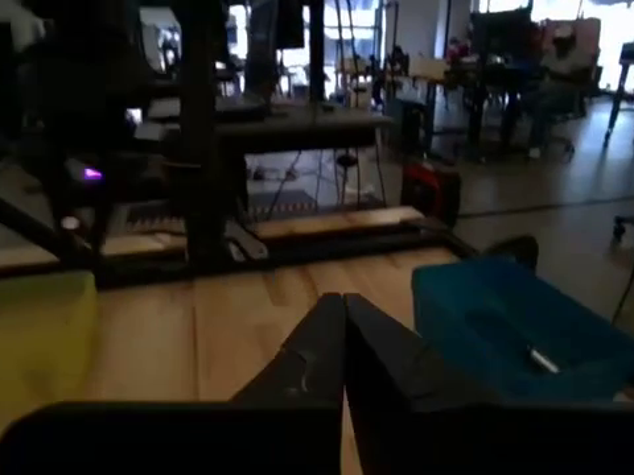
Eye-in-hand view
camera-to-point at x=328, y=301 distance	0.10 m
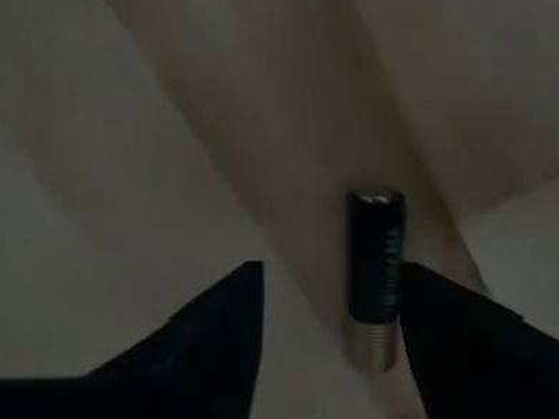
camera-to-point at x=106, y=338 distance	0.15 m
